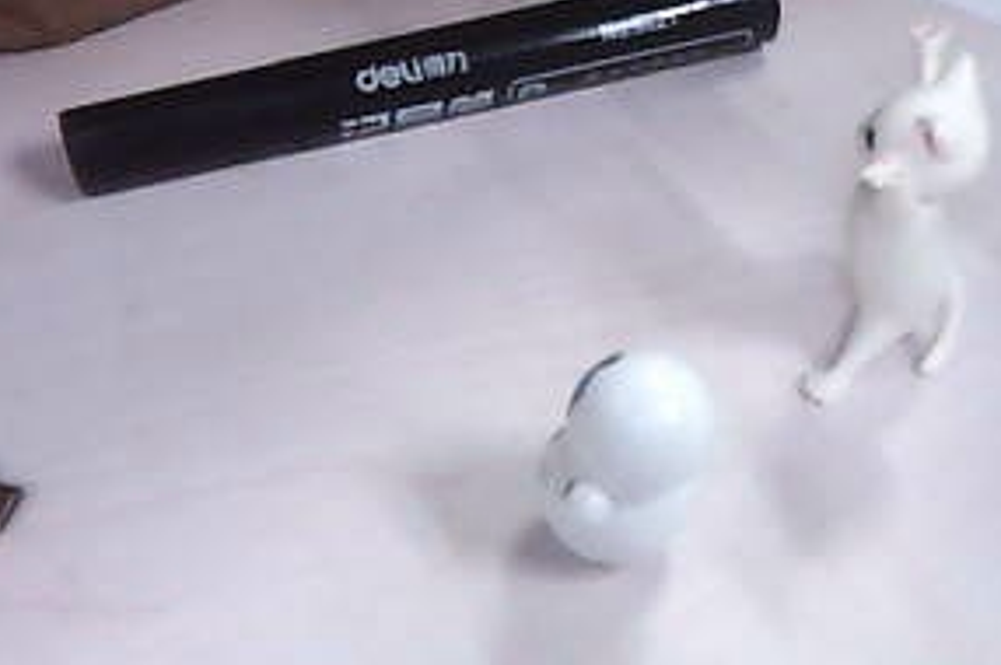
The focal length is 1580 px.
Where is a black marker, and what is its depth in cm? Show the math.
Position in the image: (589, 40)
Endpoints: (69, 155), (773, 0)
Span in pixels = sqrt((773 - 69)^2 + (155 - 0)^2) = 721 px
Real span ≈ 13.7 cm
Depth = focal length * real span / span in pixels = 1580 * 13.7 / 721 = 30.0 cm
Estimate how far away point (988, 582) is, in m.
0.24
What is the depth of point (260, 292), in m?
0.27
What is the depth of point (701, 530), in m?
0.24
